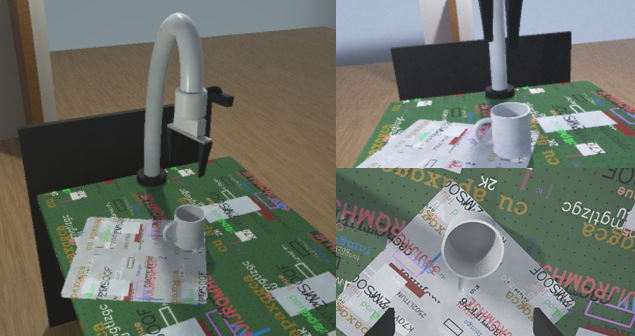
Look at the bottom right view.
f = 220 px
### How far should I advance the hand so its fingertips are level with the mug, in cm? No need to be exact.
20 cm

### Align with the mug: left or right?
right

